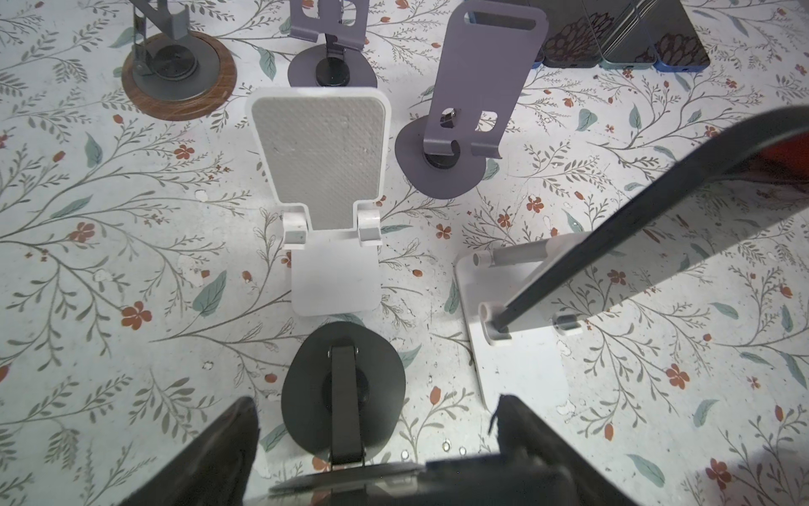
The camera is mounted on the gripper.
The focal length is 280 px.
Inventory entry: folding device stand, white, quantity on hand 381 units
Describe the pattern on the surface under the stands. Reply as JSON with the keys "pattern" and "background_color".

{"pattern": "floral, with leafy vines and small flowers", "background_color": "white"}

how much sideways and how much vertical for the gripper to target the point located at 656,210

8.4cm right and 6.0cm up

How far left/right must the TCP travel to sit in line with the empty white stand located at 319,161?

3.0cm left

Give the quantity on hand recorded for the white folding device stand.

381 units

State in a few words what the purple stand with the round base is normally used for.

Holding up a phone or tablet

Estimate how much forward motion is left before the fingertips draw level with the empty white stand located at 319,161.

9.2cm

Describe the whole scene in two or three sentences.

Several device stands in white, purple and dark grey are set out on a pale surface printed with flowers and leafy branches. A white stand on the right holds a flat, dark-edged device, while the white stand near the middle is empty. Dark, blurry gripper parts show along the bottom edge.

